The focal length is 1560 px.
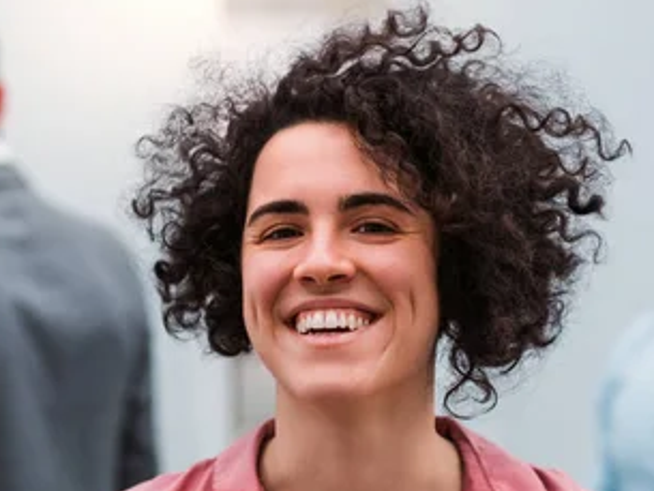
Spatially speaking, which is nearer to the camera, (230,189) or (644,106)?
(230,189)

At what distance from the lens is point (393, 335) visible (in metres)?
1.29

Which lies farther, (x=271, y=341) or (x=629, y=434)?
(x=629, y=434)

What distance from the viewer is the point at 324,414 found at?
1347mm

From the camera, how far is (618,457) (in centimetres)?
260

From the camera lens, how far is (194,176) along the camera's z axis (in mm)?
1480

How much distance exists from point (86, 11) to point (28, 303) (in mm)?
989

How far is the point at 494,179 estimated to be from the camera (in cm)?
136

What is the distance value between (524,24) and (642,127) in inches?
14.5

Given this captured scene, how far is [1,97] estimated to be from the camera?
7.77ft

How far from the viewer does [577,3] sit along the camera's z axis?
3166mm

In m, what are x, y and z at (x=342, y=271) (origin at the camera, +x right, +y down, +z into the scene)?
(0.01, 0.02, 1.27)

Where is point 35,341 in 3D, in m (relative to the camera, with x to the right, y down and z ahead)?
(-0.42, 0.14, 2.23)

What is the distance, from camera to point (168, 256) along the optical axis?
1.52m

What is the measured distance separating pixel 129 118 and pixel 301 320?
1966 millimetres

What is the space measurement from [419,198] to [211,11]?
2.23 meters

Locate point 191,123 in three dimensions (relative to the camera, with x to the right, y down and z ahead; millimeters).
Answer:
(-130, -117, 1497)

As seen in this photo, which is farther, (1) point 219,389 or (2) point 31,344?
(1) point 219,389

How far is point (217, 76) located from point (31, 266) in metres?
0.86

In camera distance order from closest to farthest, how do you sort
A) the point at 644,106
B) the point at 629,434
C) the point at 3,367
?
the point at 3,367, the point at 629,434, the point at 644,106

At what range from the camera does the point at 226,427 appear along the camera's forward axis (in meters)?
3.47

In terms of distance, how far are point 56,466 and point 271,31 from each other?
235cm

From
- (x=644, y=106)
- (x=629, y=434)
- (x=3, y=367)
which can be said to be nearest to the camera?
(x=3, y=367)
